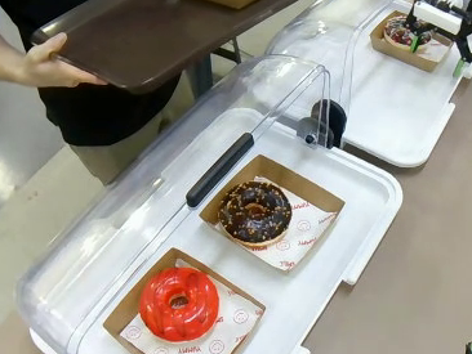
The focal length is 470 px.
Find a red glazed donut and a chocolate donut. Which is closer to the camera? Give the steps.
Red glazed donut: at (179, 299), depth ≈ 52.1 cm
Chocolate donut: at (257, 211), depth ≈ 59.5 cm
Compare the depths: 52.1 < 59.5
Closer to the camera: red glazed donut
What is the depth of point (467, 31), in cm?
66.5
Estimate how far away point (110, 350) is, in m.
0.49
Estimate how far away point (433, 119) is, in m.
0.73
